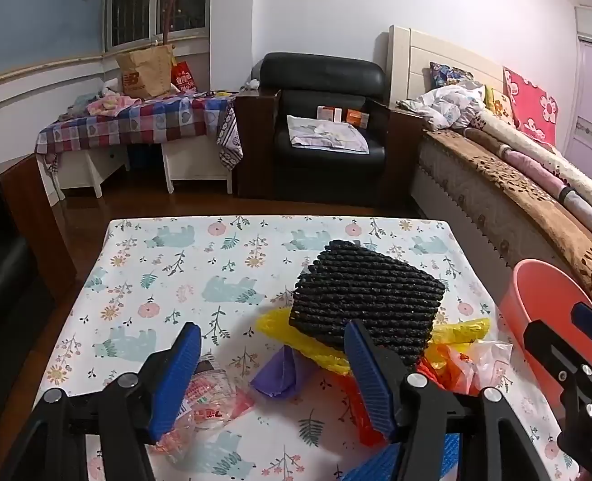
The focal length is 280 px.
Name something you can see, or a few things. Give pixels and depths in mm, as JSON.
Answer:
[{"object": "worktop", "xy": [163, 272], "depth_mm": 289}]

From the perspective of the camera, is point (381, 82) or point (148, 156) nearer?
point (381, 82)

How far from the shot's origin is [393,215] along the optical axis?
4.557 feet

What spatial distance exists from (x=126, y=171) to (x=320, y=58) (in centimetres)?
152.7

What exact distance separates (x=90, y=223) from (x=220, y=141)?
2.686ft

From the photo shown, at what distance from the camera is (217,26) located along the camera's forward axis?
1.351 meters

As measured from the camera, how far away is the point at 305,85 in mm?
1496

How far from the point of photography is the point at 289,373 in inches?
7.51

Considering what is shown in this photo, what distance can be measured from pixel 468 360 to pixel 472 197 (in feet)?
2.940

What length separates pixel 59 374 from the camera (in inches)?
6.23

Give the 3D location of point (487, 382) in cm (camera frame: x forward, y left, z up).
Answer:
(16.6, -16.1, -11.2)

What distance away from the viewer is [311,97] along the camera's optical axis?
4.908 ft

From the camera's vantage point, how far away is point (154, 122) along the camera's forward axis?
1.152 meters

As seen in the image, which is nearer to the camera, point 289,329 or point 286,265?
point 289,329

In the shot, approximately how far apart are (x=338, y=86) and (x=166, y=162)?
1104 millimetres

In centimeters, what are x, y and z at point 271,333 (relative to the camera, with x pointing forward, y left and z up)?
(18.6, 1.6, -6.5)

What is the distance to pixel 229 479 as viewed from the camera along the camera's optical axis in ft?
0.433

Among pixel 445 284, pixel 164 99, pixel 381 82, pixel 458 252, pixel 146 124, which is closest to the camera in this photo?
pixel 445 284
